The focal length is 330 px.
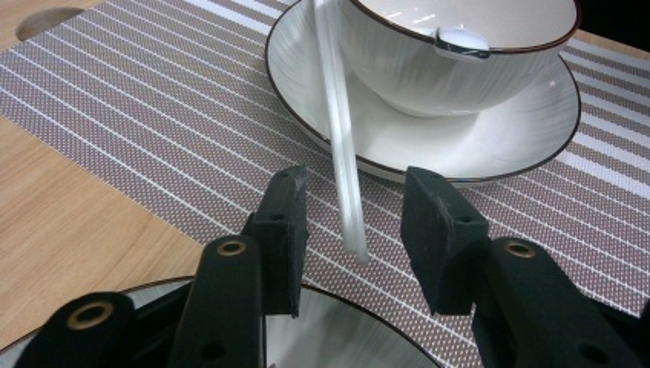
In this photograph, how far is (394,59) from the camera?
0.142 metres

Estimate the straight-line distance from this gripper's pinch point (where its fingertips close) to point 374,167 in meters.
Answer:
0.035

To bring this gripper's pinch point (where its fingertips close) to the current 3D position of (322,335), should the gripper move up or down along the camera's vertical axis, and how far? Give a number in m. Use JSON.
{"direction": "down", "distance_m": 0.043}

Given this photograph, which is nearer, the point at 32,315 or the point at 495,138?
the point at 32,315

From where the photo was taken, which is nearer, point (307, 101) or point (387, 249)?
point (387, 249)

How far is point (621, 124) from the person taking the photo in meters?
0.219

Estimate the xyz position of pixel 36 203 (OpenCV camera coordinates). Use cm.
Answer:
(-14.1, 0.9, 16.1)

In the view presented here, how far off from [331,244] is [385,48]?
91mm

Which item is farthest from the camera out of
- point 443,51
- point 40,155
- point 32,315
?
point 40,155

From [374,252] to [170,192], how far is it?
0.106m

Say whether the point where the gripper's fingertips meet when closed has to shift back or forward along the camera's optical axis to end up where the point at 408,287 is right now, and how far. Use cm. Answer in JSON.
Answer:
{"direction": "forward", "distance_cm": 3.6}

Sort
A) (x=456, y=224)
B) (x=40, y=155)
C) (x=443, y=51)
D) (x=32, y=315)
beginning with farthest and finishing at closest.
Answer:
(x=40, y=155) > (x=32, y=315) > (x=443, y=51) > (x=456, y=224)

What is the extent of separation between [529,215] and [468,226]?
0.130 m

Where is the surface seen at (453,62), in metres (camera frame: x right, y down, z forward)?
(0.051, -0.049, 0.132)

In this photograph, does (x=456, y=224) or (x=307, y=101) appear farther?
(x=307, y=101)

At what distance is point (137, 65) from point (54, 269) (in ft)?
0.458

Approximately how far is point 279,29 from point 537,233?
0.603 ft

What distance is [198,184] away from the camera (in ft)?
0.565

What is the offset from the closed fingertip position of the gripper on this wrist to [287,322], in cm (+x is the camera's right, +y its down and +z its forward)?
(-2.2, 4.0, 0.0)

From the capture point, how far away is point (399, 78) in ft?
0.490

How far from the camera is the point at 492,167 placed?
172mm

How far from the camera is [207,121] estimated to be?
0.645 ft

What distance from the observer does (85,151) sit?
179mm

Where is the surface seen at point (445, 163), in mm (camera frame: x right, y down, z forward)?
(65, -12, 181)

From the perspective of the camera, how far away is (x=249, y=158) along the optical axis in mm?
183

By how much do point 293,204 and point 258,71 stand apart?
169 millimetres

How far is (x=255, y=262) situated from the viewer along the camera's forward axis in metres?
0.066
